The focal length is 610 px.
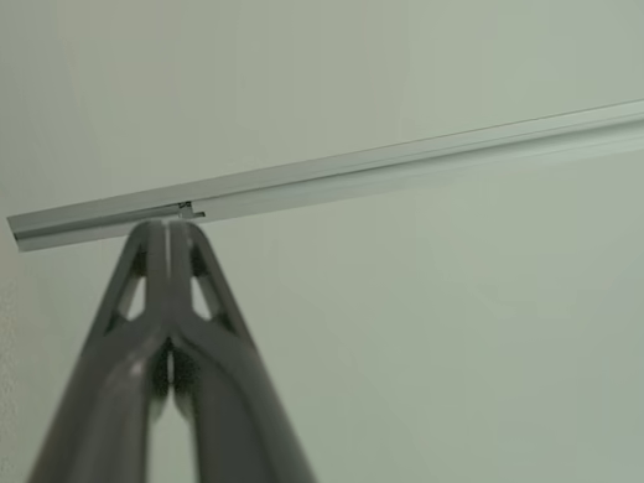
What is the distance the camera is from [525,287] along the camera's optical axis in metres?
1.018

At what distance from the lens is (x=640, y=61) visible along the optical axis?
31.95 inches

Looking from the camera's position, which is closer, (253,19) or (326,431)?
(253,19)

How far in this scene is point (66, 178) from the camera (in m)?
0.732

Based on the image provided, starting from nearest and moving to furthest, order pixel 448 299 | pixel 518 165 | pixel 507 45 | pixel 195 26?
pixel 195 26 → pixel 507 45 → pixel 518 165 → pixel 448 299

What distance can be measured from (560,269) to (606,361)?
0.200 meters

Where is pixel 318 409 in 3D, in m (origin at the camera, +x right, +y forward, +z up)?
(-0.010, 1.082, -0.283)

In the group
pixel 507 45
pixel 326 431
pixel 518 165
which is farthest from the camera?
pixel 326 431

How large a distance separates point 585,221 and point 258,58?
0.534 metres

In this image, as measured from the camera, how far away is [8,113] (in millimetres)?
662

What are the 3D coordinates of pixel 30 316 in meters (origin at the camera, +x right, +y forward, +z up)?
(-0.217, 0.430, -0.058)

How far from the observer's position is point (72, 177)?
73.4 centimetres

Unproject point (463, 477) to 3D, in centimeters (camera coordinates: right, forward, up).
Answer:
(25.3, 125.2, -43.7)

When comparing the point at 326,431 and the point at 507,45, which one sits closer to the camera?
the point at 507,45

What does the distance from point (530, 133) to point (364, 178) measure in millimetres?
212

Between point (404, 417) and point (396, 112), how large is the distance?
22.97 inches

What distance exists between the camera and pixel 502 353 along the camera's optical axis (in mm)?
1091

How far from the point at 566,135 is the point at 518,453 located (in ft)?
2.093

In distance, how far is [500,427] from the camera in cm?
119.9

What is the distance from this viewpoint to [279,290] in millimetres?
922

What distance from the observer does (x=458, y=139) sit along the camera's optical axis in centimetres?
82.6

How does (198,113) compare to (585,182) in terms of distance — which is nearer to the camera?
(198,113)

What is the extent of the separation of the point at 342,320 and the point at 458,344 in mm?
205
